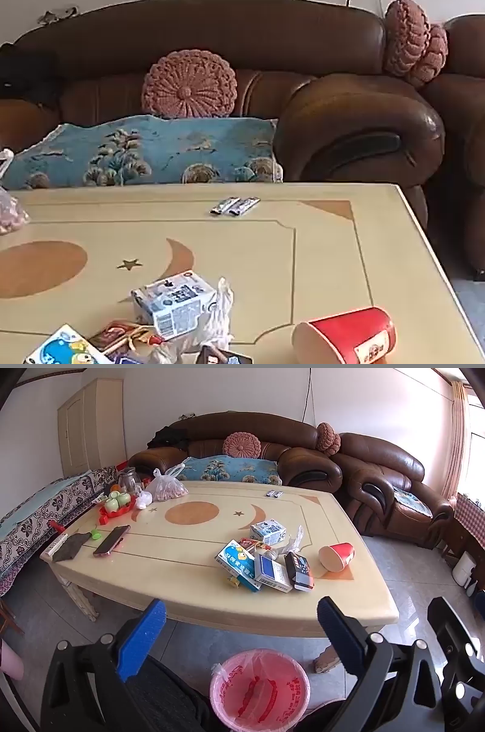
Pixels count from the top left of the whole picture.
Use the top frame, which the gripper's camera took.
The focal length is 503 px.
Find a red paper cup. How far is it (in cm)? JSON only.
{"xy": [348, 346], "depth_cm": 46.4}
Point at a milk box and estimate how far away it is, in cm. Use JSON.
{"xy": [174, 301], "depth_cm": 54.7}
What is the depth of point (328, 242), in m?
0.796
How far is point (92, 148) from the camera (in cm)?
148.7
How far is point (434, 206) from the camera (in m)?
1.744
